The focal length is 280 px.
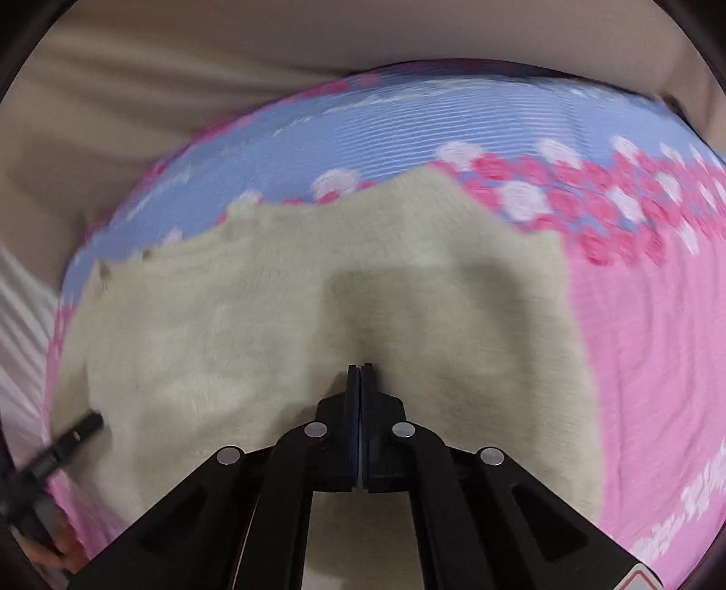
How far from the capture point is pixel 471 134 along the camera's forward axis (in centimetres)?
19.2

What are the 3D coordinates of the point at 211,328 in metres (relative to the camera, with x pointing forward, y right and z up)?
(0.166, -0.103, -0.016)

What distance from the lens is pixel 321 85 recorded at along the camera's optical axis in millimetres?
295

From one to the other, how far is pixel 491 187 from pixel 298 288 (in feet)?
0.48

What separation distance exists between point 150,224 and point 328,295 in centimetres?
29.5

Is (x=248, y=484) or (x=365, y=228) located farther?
(x=365, y=228)

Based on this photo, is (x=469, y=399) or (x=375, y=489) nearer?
(x=375, y=489)

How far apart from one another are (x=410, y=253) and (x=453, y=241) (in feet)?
0.08

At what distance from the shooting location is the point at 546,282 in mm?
124

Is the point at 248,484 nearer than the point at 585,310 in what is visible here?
Yes

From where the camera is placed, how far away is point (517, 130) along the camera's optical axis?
0.18m

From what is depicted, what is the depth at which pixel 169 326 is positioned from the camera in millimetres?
174

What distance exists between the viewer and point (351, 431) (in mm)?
85

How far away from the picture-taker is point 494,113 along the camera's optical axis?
0.648 feet

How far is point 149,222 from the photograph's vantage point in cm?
27.1

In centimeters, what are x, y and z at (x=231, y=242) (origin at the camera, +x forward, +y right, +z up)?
(19.6, -10.5, 4.9)

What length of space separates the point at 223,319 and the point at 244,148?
0.22 m

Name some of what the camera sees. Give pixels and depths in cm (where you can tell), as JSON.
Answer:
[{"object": "sweater", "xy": [272, 317], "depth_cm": 15.8}, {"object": "flowered sheet", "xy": [657, 341]}]
